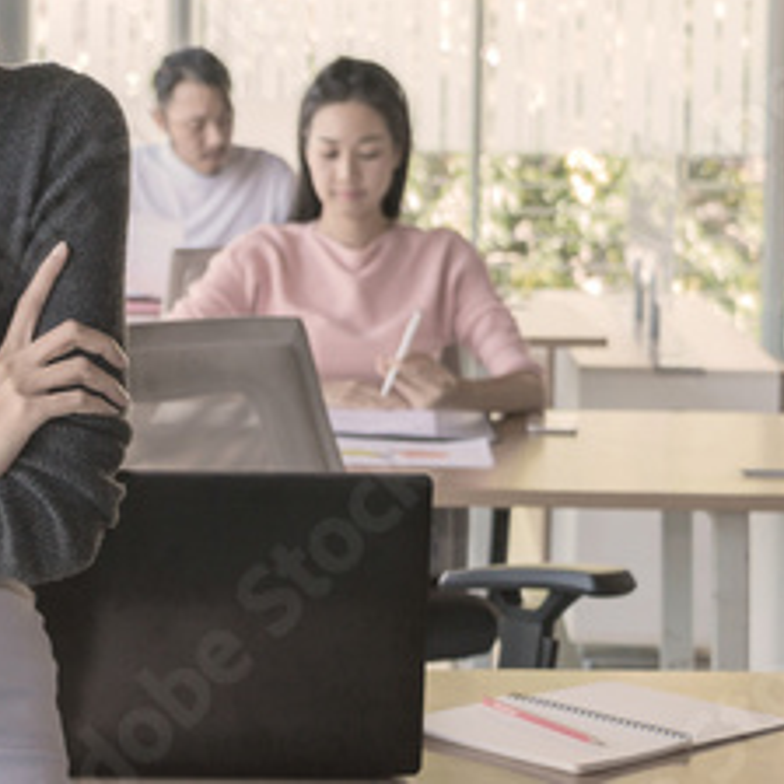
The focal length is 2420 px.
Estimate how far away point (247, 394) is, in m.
3.143
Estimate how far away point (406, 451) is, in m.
4.293
